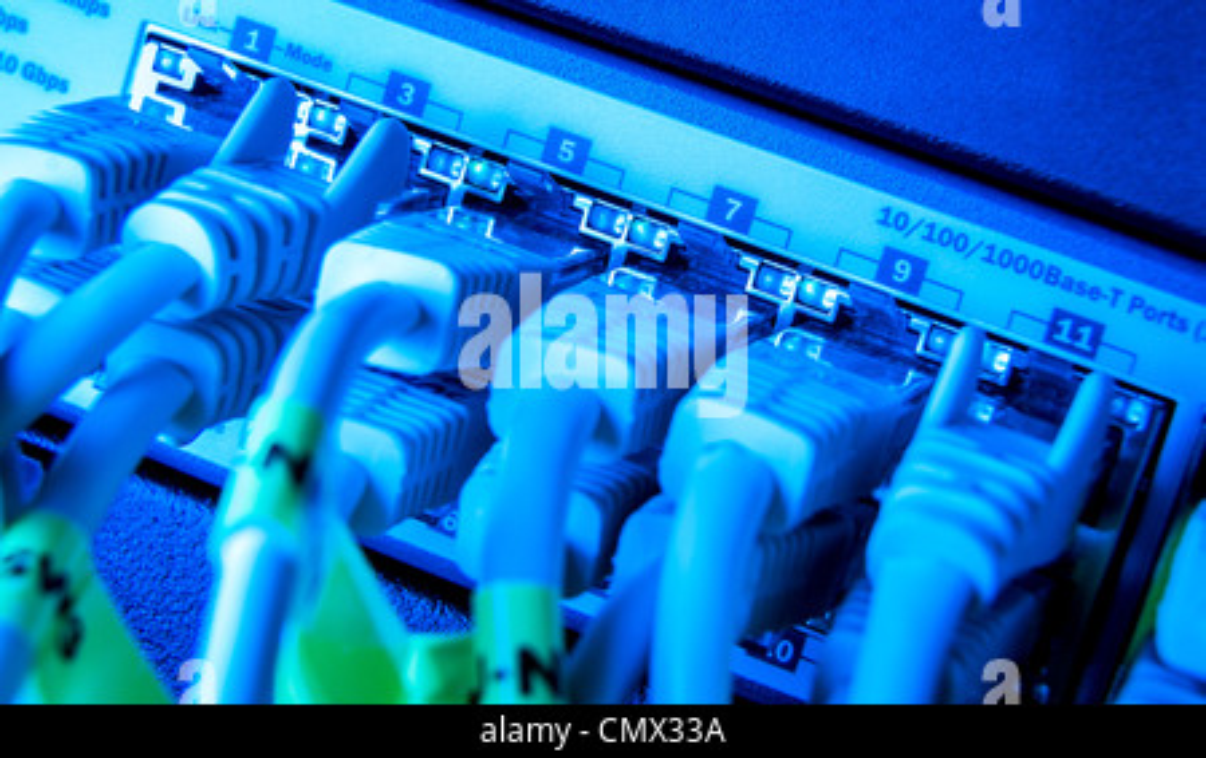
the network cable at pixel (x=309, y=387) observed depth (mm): 156
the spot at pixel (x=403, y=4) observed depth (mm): 202
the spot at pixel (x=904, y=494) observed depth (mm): 161
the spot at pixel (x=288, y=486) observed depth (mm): 152
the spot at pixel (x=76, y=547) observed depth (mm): 153
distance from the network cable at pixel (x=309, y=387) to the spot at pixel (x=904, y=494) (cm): 4.9
